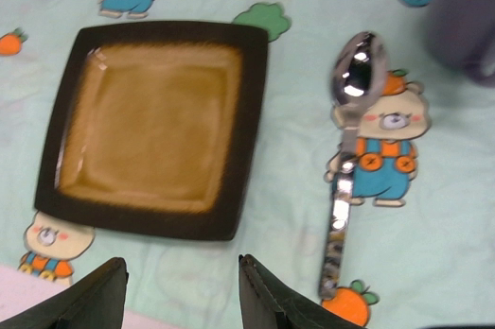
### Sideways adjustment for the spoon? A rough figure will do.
right: 0.14 m

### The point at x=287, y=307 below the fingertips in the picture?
yes

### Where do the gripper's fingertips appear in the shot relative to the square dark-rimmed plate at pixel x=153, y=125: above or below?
below

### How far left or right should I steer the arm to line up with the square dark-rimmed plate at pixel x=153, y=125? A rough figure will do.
left: 0.03 m

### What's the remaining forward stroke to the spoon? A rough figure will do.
0.19 m

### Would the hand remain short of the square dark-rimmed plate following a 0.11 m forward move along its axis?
yes

